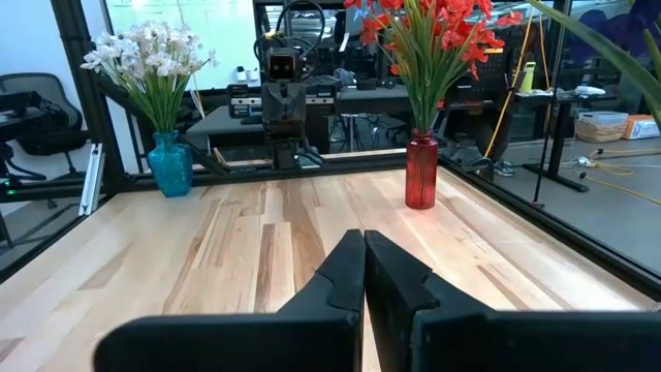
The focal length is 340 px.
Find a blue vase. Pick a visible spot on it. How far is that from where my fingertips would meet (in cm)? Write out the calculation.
Where the fingertips would meet: at (369, 243), depth: about 10.9 cm
Blue vase: at (169, 164), depth: about 64.9 cm
Forward = object depth - fingertip depth = 64.9 - 10.9 = 54.0 cm
Right of the fingertips: about -33.6 cm
Down from the fingertips: about -6.1 cm
Total distance = sqrt(forward^2 + right^2 + down^2) = sqrt(54.0^2 + (-33.6)^2 + (-6.1)^2) = 63.9 cm
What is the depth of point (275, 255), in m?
0.456
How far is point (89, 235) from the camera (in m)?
0.529
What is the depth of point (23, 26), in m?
2.783
